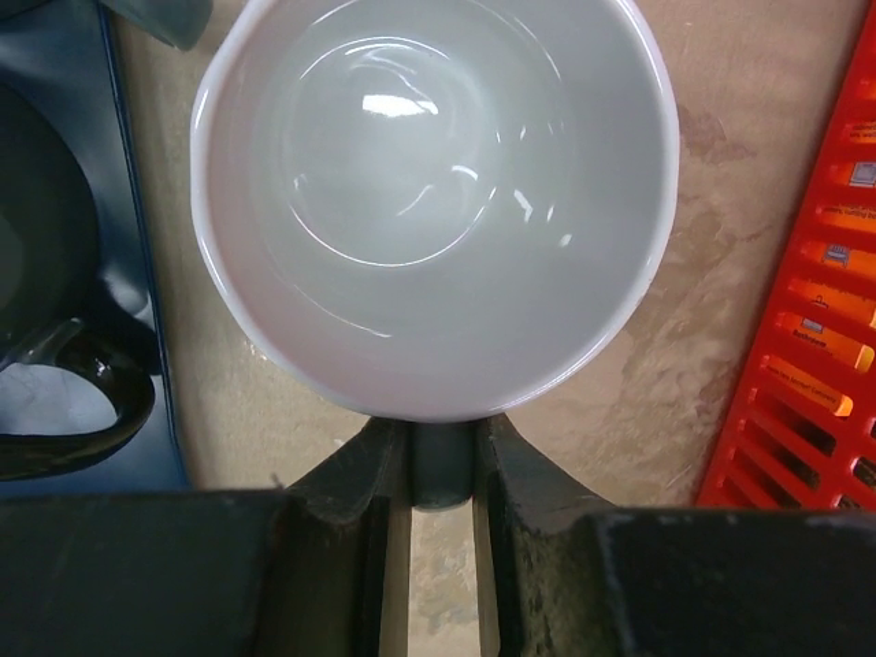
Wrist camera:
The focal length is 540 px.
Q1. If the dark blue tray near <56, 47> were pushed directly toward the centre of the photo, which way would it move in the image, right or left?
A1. right

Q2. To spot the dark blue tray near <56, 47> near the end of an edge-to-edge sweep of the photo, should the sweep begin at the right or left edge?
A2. right

